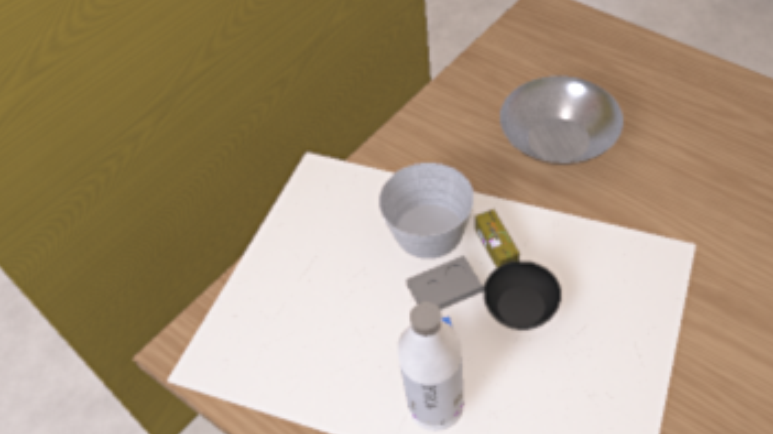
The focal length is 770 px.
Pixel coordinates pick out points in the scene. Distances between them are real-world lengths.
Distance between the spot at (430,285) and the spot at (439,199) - 13.8 centimetres
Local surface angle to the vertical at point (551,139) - 90°
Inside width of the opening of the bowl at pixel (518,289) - 9.2 centimetres
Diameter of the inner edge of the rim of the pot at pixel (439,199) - 11.8 centimetres
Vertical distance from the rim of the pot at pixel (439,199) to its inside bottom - 6.6 centimetres
